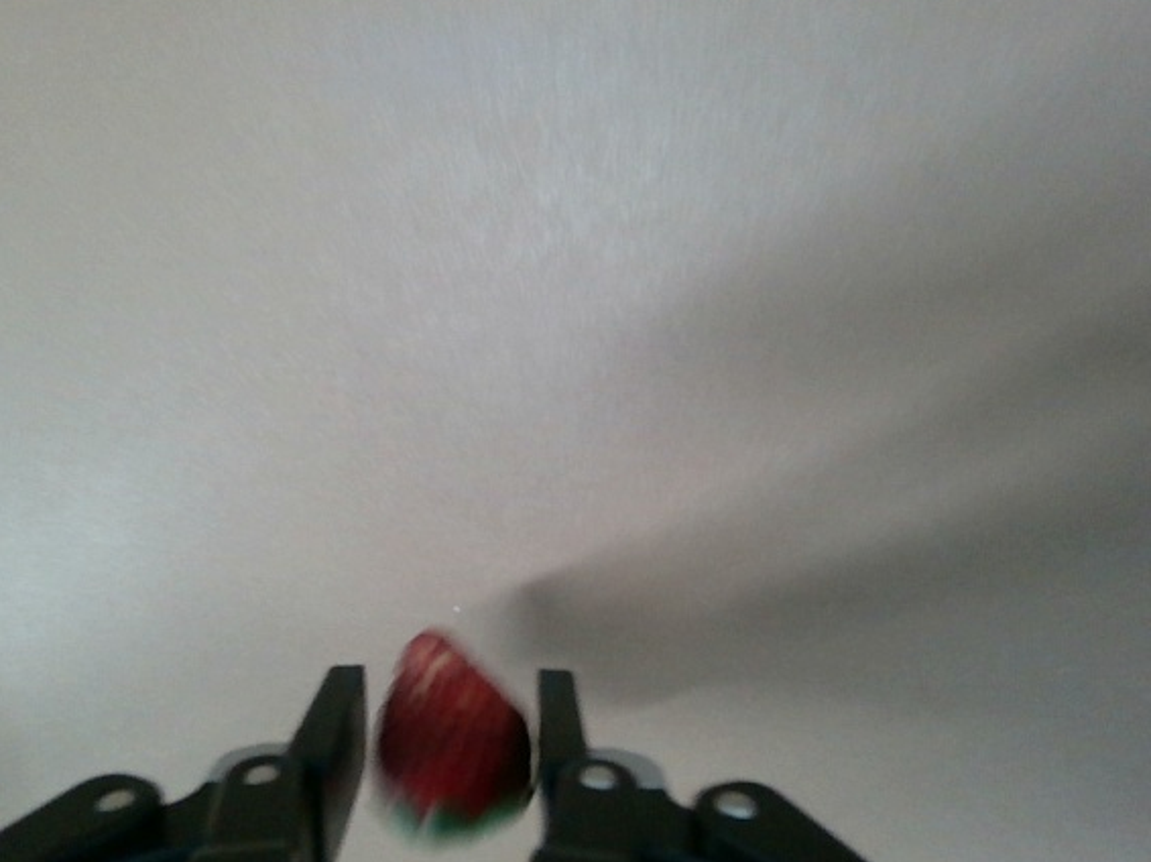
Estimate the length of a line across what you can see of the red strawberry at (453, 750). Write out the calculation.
True size ≈ 3.4 cm
Edges: (453, 639), (453, 836)
Size in the image = 836 - 639 = 197 px
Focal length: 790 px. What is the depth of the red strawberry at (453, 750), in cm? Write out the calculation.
Depth = focal length × true size / size in the image = 790 × 3.4 / 197 = 13.6 cm
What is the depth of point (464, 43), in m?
0.165
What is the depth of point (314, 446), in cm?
20.1
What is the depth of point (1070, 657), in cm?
15.2
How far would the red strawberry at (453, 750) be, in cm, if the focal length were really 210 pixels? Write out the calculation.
Depth = focal length × true size / size in the image = 210 × 3.4 / 197 = 3.6 cm
